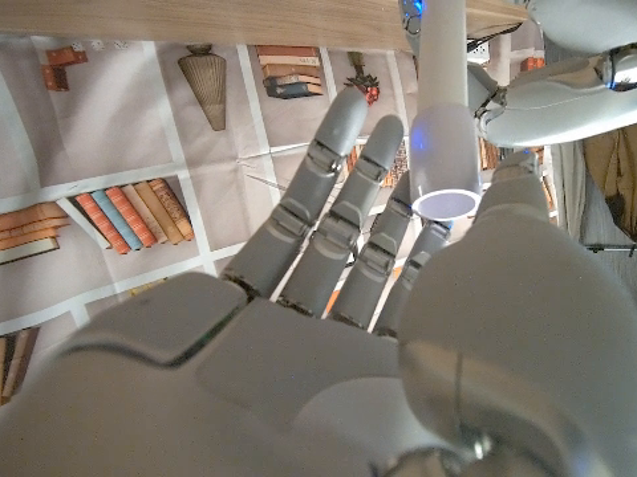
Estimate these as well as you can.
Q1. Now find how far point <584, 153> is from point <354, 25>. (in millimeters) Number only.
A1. 1589

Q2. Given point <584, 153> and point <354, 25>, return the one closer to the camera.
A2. point <354, 25>

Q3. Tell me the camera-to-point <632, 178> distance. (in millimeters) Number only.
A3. 1251

